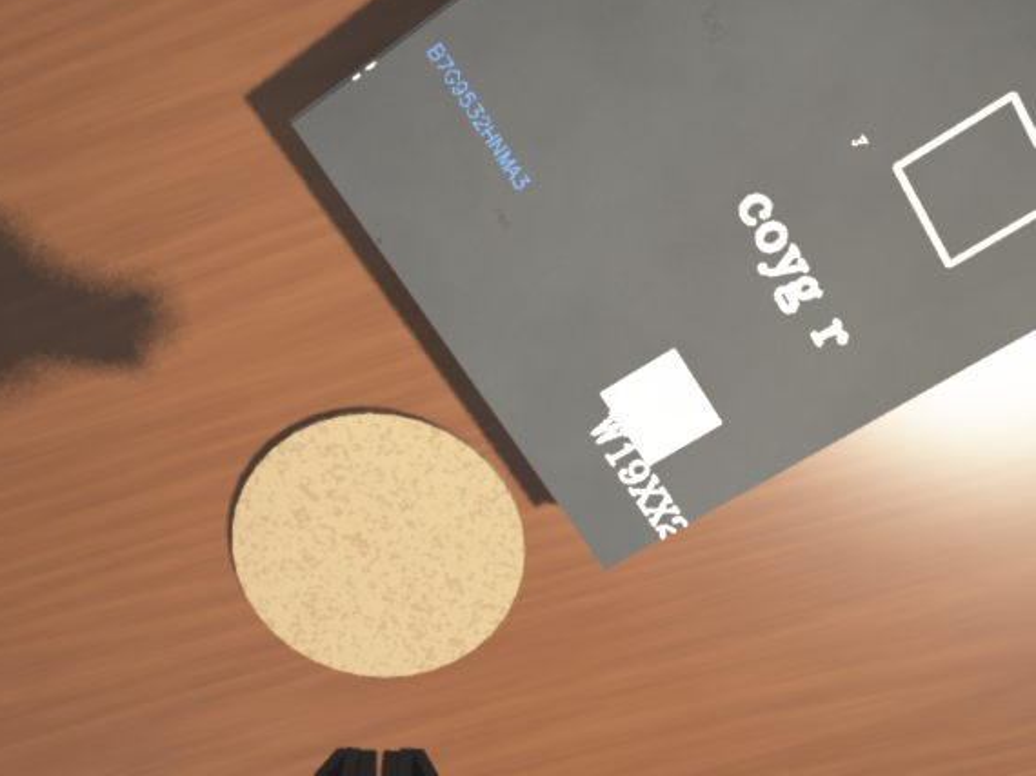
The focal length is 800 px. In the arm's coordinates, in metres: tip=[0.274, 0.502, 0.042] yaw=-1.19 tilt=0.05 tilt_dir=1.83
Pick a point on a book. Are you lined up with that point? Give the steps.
Book: pixel (709, 184)
Spot straight below the gripper: (437, 446)
Error right in the image ≈ 0.067 m
Error up in the image ≈ 0.081 m
Image right, in the arm's axes = (cos(yaw), sin(yaw)) = (cos(-1.19), sin(-1.19)) = (0.372, -0.928)
Image up, in the arm's axes = (-sin(yaw), cos(yaw)) = (0.928, 0.372)
Move = error right · image right + error up · image up = 0.067 · (0.372, -0.928) + 0.081 · (0.928, 0.372) = (0.100, -0.032) m
New position = tip + move = (0.274, 0.502) + (0.100, -0.032) = (0.374, 0.470) m
Distance to move = √(0.100² + (-0.032)²) = 0.105 m
Lined up (within 0.02 m)? 0.105 ≥ 0.02, so no
